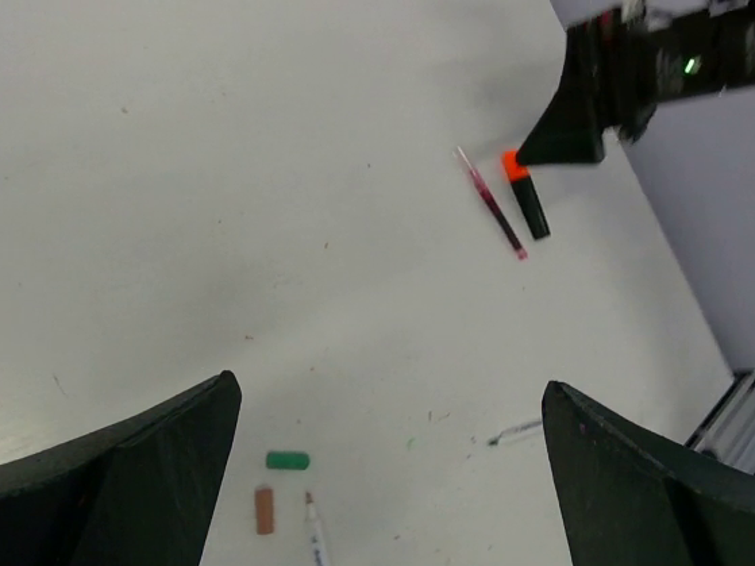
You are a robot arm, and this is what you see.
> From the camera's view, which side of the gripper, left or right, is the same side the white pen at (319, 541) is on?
left
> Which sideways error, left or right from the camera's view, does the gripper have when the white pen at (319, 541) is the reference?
right
